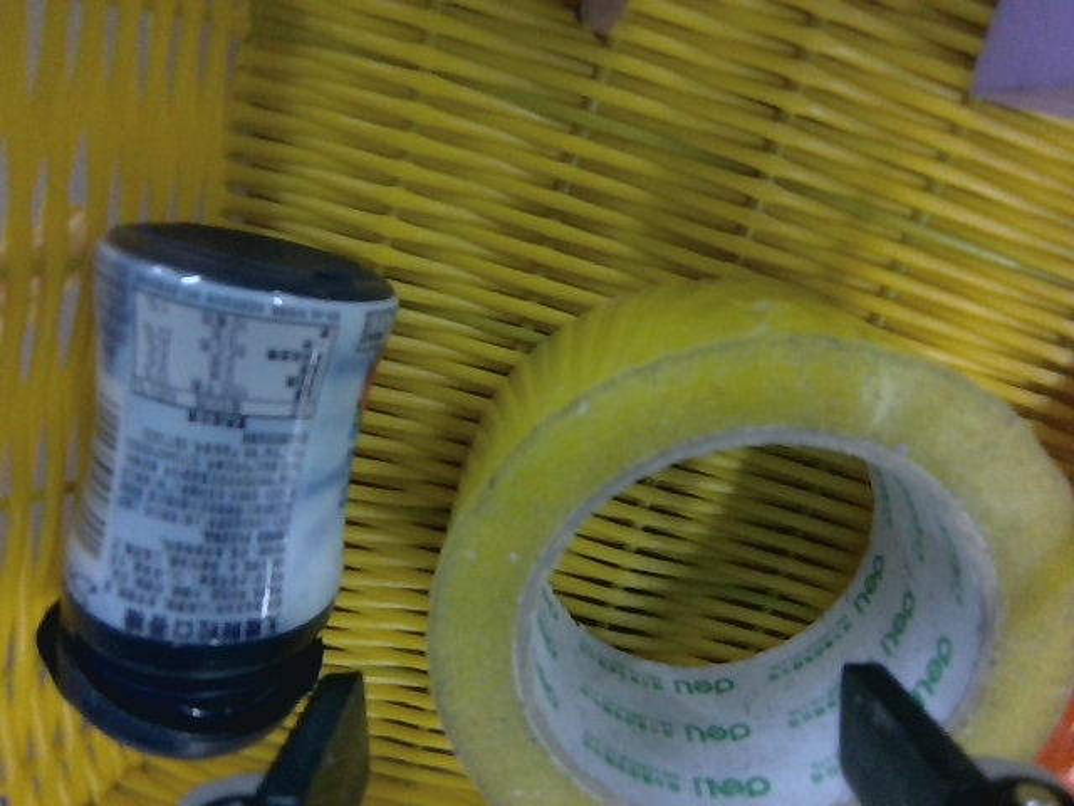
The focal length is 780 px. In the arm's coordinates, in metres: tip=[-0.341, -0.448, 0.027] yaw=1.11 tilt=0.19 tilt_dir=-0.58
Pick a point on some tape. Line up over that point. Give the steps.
Tape: pixel (673, 373)
Where the gripper would land: (598, 670)
Gap right in the image: about 0.008 m
Gap up in the image: about 0.073 m
Image right, in the arm's axes = (cos(yaw), sin(yaw)) = (cos(1.11), sin(1.11)) = (0.445, 0.896)
Image up, in the arm's axes = (-sin(yaw), cos(yaw)) = (-0.896, 0.445)
Move = gap right * image right + gap up * image up = 0.008 * (0.445, 0.896) + 0.073 * (-0.896, 0.445) = (-0.062, 0.040) m
Goal = tip + move = (-0.341, -0.448) + (-0.062, 0.040) = (-0.403, -0.408) m
Distance to move = sqrt((-0.062)^2 + 0.040^2) = 0.074 m
Lined up already (within 0.02 m)? 0.074 >= 0.02, so no
